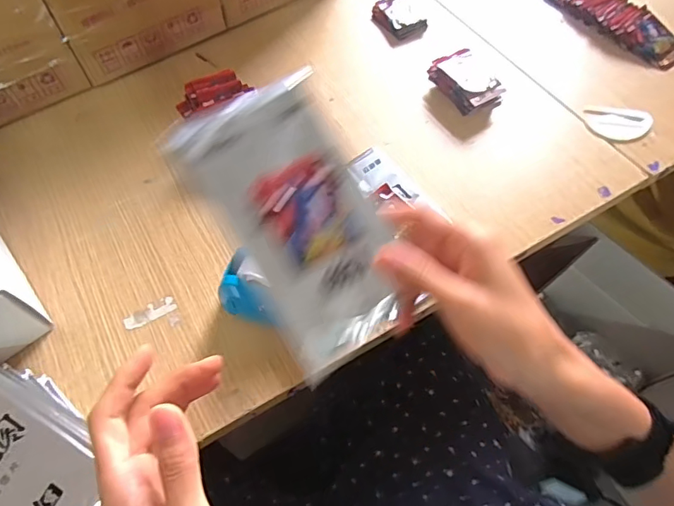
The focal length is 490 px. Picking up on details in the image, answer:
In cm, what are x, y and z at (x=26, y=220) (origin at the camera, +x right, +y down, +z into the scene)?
(-34.7, -3.6, 52.9)

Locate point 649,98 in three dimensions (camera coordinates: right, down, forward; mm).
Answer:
(376, -187, 606)

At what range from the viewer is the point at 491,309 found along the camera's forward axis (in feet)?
0.958

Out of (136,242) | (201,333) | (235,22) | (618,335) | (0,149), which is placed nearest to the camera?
(201,333)

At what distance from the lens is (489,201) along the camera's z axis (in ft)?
1.765

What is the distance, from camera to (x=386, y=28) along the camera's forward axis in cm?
66.8

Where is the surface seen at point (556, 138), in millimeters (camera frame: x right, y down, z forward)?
(253, -133, 575)

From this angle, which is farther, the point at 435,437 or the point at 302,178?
the point at 435,437

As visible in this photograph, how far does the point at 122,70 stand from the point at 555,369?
0.619 m

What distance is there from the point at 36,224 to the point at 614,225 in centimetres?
107.5

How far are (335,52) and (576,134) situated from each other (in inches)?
12.50

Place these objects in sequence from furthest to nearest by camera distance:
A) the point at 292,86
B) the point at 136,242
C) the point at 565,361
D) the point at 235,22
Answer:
the point at 235,22 → the point at 136,242 → the point at 292,86 → the point at 565,361

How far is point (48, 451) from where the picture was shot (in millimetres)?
377

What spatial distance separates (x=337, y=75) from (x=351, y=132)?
0.097m

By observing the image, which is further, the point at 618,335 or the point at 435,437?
the point at 618,335

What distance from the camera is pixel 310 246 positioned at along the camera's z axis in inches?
12.37

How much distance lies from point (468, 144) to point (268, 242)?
35.4cm

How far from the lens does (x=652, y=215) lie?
3.202ft

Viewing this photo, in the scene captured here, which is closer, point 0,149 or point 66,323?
point 66,323

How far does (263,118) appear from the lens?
1.046 feet

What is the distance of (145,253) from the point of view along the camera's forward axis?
1.680 ft

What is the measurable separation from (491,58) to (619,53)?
162 mm

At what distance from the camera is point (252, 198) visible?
1.018 ft
